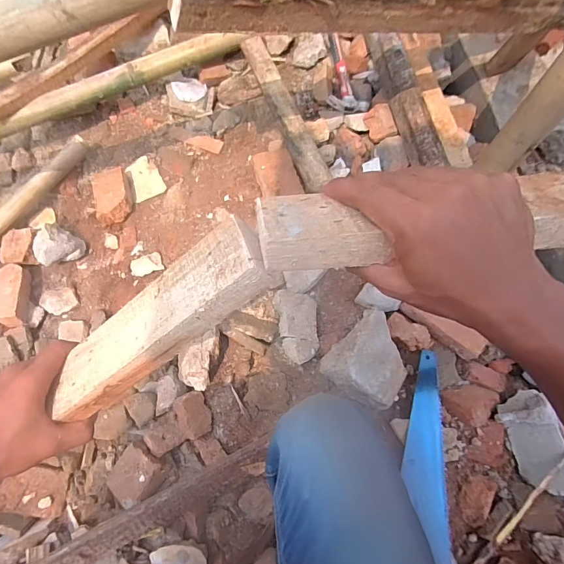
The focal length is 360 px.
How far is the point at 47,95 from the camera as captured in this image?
83.2 centimetres

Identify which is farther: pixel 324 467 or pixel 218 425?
pixel 218 425

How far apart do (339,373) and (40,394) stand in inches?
18.97

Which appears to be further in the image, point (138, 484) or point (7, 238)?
point (7, 238)

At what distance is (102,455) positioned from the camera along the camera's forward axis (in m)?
0.656

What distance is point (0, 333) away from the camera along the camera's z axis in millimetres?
750

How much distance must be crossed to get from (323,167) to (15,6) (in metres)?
0.561

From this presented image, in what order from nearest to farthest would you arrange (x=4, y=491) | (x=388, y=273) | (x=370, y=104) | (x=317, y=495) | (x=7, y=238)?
1. (x=388, y=273)
2. (x=317, y=495)
3. (x=4, y=491)
4. (x=7, y=238)
5. (x=370, y=104)

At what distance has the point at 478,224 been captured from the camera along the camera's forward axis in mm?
235

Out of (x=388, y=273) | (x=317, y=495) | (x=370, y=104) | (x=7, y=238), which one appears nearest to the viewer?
(x=388, y=273)

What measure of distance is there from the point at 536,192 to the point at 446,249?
0.119 meters

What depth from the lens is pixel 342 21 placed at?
0.550 metres

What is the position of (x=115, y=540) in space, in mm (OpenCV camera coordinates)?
(-285, 439, 560)

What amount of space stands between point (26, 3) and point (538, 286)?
0.599 metres

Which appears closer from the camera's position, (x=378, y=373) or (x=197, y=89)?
(x=378, y=373)

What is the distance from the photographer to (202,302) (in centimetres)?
25.5

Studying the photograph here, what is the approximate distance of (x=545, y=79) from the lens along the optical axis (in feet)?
2.014

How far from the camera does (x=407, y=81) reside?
884 mm

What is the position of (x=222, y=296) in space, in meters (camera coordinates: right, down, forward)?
(-0.045, 0.011, 0.256)

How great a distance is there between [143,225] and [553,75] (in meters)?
0.787

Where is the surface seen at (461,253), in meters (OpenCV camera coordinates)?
(0.104, -0.016, 0.236)

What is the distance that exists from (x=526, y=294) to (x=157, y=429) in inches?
25.07

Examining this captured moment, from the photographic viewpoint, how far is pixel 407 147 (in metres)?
0.873
